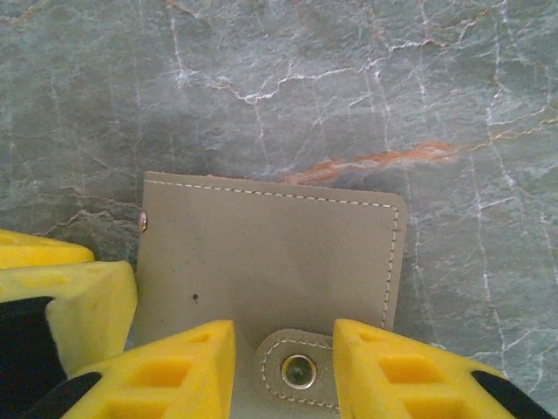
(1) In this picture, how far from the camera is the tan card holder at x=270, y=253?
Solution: 0.099m.
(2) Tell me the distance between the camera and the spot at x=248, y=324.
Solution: 0.101m.
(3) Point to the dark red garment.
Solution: Not visible.
